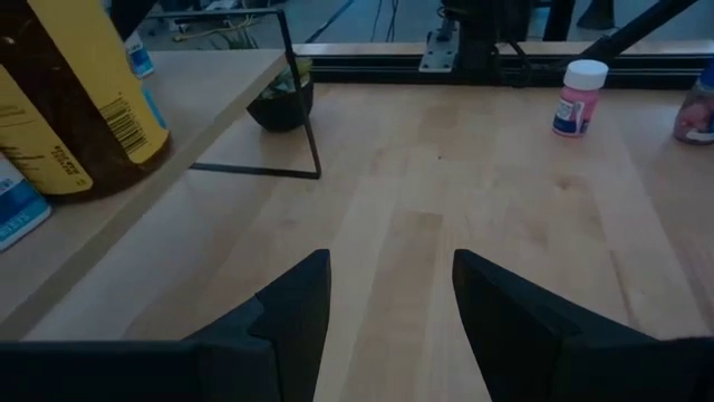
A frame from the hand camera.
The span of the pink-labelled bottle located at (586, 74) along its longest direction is 0.082 m.
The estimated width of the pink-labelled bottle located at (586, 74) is 0.039 m.
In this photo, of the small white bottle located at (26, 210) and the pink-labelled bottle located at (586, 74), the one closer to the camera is the small white bottle.
